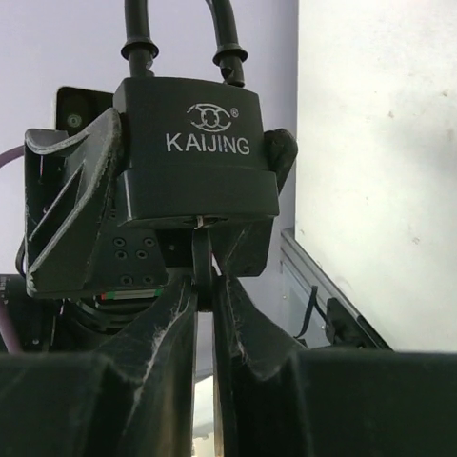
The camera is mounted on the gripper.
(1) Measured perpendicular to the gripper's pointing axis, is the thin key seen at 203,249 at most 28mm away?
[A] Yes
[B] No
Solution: A
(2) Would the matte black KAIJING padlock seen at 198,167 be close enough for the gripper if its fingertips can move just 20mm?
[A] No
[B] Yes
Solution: A
